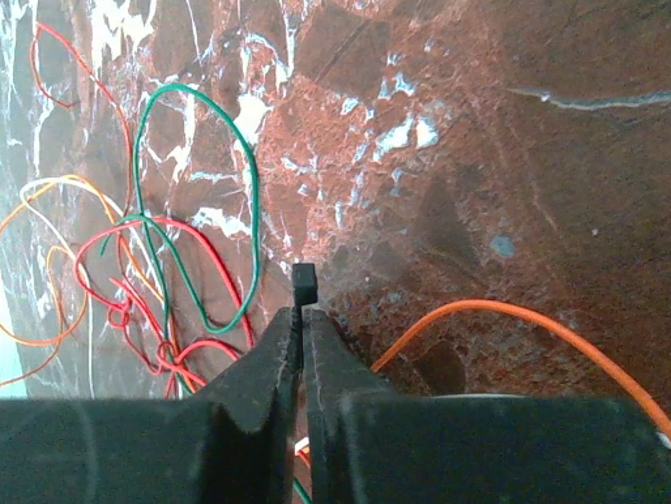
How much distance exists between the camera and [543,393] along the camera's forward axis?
0.102 m

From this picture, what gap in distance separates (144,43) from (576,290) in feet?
0.629

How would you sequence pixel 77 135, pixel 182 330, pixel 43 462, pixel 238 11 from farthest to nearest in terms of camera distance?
pixel 77 135
pixel 182 330
pixel 238 11
pixel 43 462

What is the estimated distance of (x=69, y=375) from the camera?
1.317 feet

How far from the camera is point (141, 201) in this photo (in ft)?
0.761

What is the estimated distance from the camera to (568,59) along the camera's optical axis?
9.0 cm

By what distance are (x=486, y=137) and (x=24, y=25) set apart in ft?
1.200

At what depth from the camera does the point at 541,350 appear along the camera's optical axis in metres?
0.102

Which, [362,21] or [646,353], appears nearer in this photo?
[646,353]

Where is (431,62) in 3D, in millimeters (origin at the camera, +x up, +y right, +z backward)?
(40, 20, -110)

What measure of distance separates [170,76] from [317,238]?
0.100 m

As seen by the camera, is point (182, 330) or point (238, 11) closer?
point (238, 11)

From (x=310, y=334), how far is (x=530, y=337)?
0.047 m

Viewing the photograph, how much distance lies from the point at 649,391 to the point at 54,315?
42.9cm

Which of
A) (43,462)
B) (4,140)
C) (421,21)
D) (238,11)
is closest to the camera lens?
(43,462)

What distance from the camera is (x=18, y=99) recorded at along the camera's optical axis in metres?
0.383

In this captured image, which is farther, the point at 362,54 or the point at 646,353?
the point at 362,54

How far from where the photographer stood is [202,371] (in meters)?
0.215

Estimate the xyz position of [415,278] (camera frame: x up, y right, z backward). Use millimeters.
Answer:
(-6, 19, -122)

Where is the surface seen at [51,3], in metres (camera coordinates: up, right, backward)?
(0.146, -0.166, -0.290)

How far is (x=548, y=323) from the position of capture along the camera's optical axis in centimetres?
9.2

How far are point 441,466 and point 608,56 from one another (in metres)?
0.079

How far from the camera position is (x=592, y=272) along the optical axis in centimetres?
9.2
